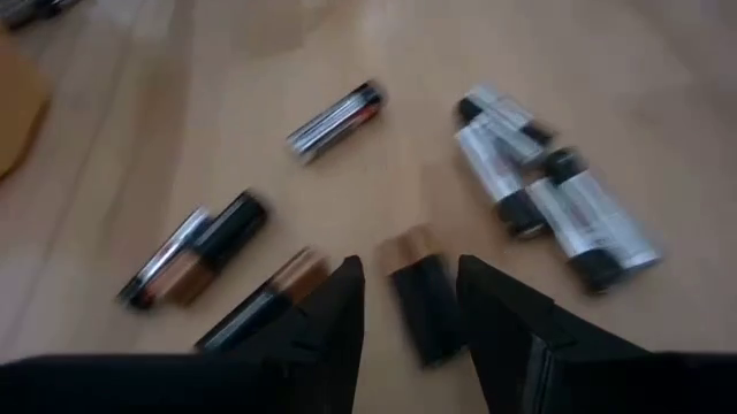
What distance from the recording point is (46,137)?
19.7cm

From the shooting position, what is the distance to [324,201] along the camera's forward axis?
15.3cm

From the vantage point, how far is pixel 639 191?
5.47 inches

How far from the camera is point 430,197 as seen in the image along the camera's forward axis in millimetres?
148

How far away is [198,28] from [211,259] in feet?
0.61

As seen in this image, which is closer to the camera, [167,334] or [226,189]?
[167,334]

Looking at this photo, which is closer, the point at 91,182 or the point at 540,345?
the point at 540,345

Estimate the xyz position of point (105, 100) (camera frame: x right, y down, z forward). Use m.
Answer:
(-0.151, -0.062, 0.209)

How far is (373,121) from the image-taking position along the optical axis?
6.90 inches

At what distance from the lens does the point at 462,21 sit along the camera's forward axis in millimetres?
213

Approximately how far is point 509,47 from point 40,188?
24.3cm

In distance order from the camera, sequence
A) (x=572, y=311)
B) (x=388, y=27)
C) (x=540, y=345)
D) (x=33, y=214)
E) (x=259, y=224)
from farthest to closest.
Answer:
(x=388, y=27)
(x=33, y=214)
(x=259, y=224)
(x=572, y=311)
(x=540, y=345)

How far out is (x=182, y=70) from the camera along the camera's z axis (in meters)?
0.22

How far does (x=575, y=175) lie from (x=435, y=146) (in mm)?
56

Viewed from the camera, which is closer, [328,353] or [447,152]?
[328,353]

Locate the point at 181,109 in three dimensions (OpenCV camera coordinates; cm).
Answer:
(-10.1, -5.3, 19.7)

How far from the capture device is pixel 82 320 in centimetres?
13.5

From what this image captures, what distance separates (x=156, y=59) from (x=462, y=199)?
20.8 centimetres

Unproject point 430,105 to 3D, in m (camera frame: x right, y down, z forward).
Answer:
(0.028, -0.050, 0.177)

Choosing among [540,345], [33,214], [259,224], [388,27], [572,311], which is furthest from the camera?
[388,27]

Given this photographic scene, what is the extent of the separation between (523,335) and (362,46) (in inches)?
7.35

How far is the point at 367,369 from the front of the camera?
11.5 cm

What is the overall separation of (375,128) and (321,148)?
28 mm
